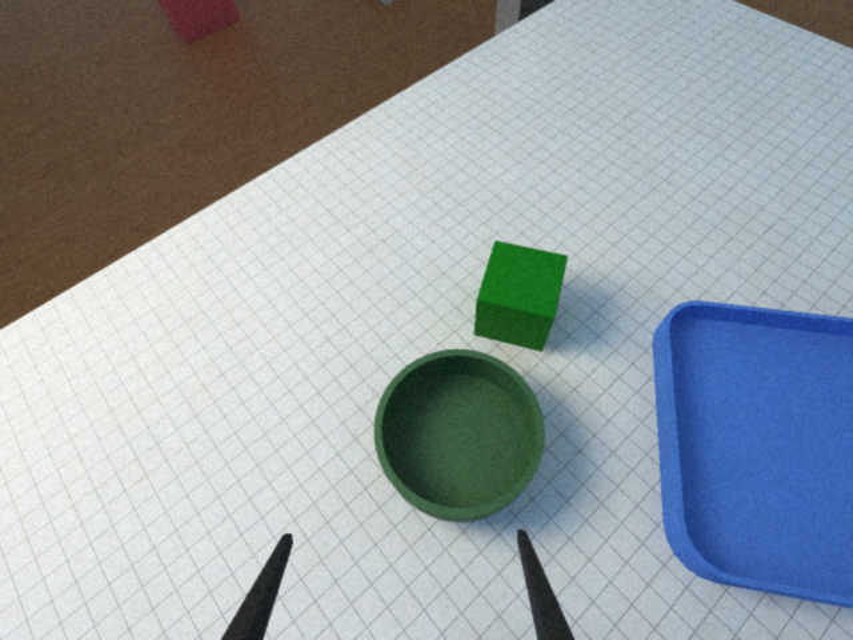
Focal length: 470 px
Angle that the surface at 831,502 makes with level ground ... 0 deg
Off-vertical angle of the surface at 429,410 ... 90 deg
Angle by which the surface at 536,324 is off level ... 90 deg
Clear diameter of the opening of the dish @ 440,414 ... 8 cm
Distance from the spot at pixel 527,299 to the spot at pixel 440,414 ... 8 cm
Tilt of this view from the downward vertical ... 29 deg
